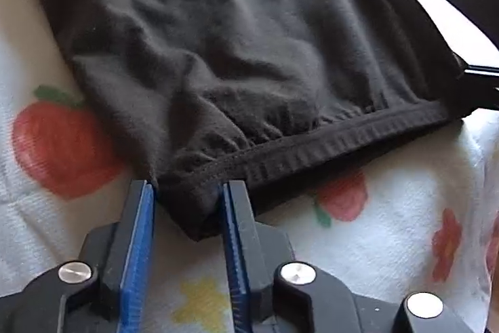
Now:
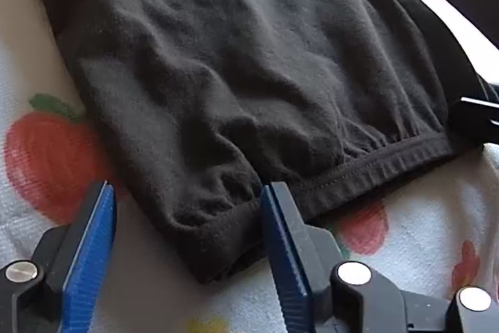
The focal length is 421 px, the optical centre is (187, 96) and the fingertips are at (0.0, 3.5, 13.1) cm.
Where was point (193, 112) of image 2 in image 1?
[181, 91]
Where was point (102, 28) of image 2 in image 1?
[95, 25]
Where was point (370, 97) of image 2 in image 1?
[346, 74]
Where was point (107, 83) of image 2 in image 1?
[102, 73]
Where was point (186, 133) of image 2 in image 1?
[175, 109]
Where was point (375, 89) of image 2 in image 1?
[352, 67]
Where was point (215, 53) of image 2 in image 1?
[199, 41]
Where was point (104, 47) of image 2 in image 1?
[98, 42]
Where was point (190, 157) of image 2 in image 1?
[178, 132]
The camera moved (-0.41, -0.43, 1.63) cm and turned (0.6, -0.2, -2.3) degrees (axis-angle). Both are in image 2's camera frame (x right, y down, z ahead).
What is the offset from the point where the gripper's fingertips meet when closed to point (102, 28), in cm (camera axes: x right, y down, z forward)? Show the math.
Same point in image 1: (95, 25)
Lens distortion: small
Corrected for the turn = (95, 25) rotated by (-0.6, 0.2, 2.3) degrees = (100, 26)
Disparity in x = 100 - 102 = -2 px, too small to triangulate
Depth ≈ 16.5 cm
Right of the camera = (x - centre x) · depth / focal length = (102 - 187) · 16.5 / 421 = -3.3 cm
Down from the camera = (y - centre y) · depth / focal length = (28 - 96) · 16.5 / 421 = -2.7 cm
Offset = (right, down, depth) - fingertips = (-3.3, -2.7, 16.5) - (0.0, 3.5, 13.1) = (-3.3, -6.2, 3.4) cm
Between the fingers? no
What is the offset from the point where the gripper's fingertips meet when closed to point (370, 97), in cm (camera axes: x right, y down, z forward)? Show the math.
Same point in image 1: (346, 74)
Lens distortion: too large to triangulate
Depth ≈ 17.9 cm
Right of the camera ≈ 8.3 cm
Down from the camera ≈ 0.1 cm
Offset = (right, down, depth) - fingertips = (8.3, 0.1, 17.9) - (0.0, 3.5, 13.1) = (8.3, -3.4, 4.8) cm
Between the fingers? no
